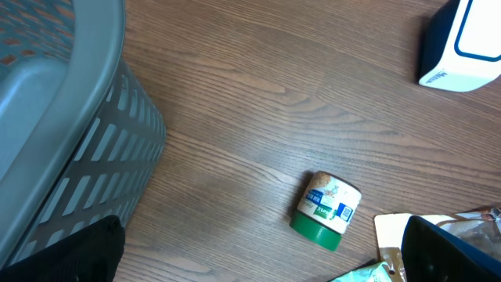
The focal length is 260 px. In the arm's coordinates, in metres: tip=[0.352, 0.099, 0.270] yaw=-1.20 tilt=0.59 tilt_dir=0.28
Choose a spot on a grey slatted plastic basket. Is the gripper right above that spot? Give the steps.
Grey slatted plastic basket: pixel (82, 128)
Going straight down, the gripper lands at: (238, 190)
Offset right in the picture ≈ -0.067 m
Offset up in the picture ≈ 0.038 m
Picture right, in the arm's axes = (cos(yaw), sin(yaw)) = (cos(-1.20), sin(-1.20)) = (0.362, -0.932)
Picture up, in the arm's axes = (-sin(yaw), cos(yaw)) = (0.932, 0.362)
Move = offset right × picture right + offset up × picture up = -0.067 × (0.362, -0.932) + 0.038 × (0.932, 0.362) = (0.011, 0.076) m
Target = tip + move = (0.352, 0.099) + (0.011, 0.076) = (0.363, 0.175) m
Length of the move = √(0.011² + 0.076²) = 0.077 m
Lined up (within 0.02 m)? 0.077 ≥ 0.02, so no
